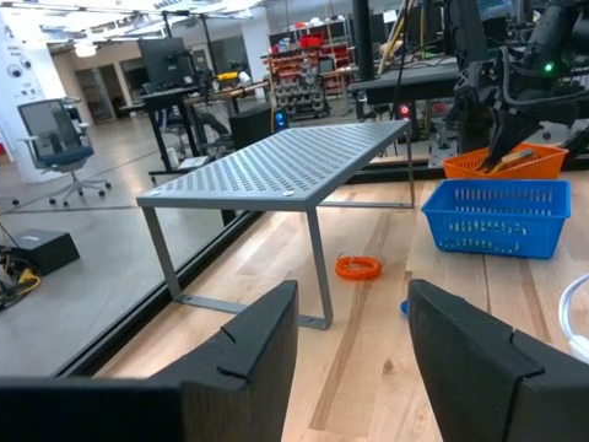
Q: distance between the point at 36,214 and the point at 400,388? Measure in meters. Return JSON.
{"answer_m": 4.788}
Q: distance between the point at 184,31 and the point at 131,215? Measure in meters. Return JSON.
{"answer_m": 2.078}
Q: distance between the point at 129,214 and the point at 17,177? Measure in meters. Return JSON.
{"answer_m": 2.424}
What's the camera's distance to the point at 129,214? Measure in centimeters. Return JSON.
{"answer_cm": 378.4}
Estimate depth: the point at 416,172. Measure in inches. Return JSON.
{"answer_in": 28.6}
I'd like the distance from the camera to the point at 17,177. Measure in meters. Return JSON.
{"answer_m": 5.164}
